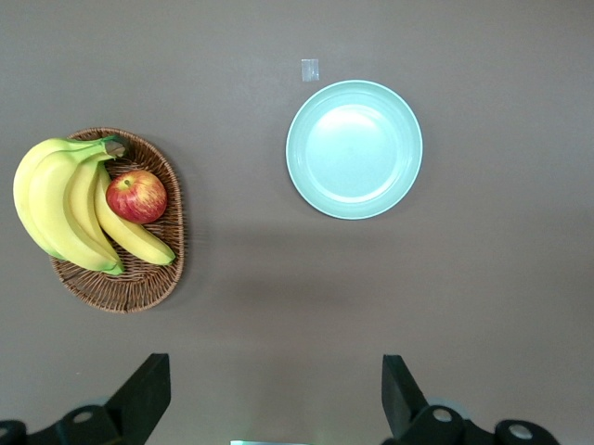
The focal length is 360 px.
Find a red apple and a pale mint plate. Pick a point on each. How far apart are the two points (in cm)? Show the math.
Red apple: at (135, 195), depth ≈ 48.3 cm
Pale mint plate: at (354, 141), depth ≈ 53.4 cm
Difference in the image plane ≈ 31.4 cm
Depth difference = 53.4 - 48.3 = 5.1 cm
Total distance = √(difference in the image plane² + depth difference²) = √(31.4² + 5.1²) = 31.8 cm
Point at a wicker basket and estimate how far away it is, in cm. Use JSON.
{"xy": [145, 285], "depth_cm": 56.6}
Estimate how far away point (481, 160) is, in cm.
54.8
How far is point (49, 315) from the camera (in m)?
0.589
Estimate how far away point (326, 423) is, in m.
0.636
